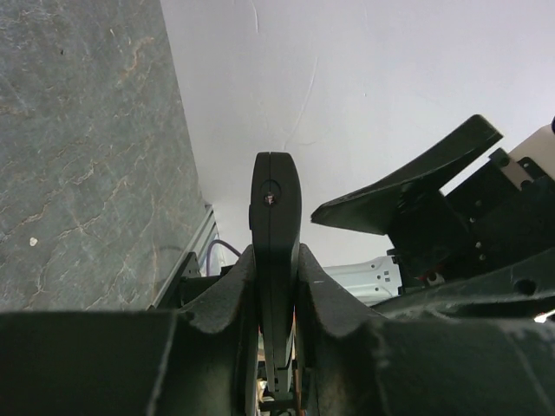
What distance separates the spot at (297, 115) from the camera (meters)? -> 0.708 m
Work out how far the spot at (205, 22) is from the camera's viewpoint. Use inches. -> 25.2 in
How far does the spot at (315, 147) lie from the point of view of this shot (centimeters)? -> 73.4 cm
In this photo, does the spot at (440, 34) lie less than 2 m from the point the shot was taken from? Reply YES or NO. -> YES
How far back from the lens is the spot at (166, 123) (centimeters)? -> 56.0 cm
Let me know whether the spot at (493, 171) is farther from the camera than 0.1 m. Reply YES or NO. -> YES
